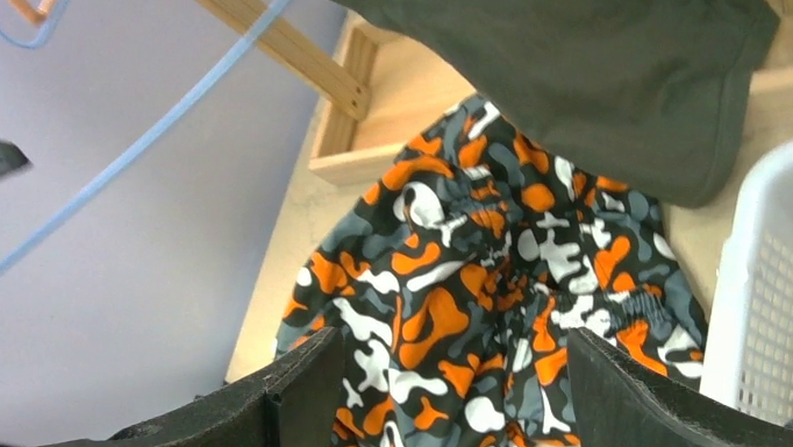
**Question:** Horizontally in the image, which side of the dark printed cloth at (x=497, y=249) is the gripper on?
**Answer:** left

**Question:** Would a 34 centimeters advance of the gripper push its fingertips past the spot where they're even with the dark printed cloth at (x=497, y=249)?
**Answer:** yes

